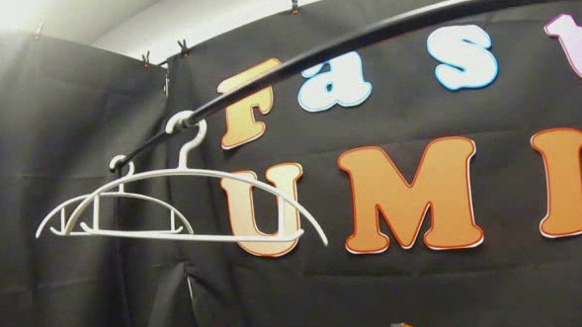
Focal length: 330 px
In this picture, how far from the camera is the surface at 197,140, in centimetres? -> 46.2 centimetres
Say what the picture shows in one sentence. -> The picture shows white clothes hangers on a dark rail in front of a black backdrop with colourful cut-out letters.
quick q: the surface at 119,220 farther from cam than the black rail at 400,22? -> yep
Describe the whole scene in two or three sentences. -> Two white plastic hangers hang from a dark rail that runs diagonally across the view. Behind them is a black fabric backdrop decorated with large cut-out letters in orange, pale blue and pink. A pale, brightly lit surface shows above the backdrop at the top left.
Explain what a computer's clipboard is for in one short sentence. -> It temporarily holds copied or cut data so that it can be pasted elsewhere.
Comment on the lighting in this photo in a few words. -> Bright at the top left, darker elsewhere.
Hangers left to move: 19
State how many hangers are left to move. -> There are 19 hangers left to move.
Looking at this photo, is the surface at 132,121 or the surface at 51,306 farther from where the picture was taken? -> the surface at 132,121
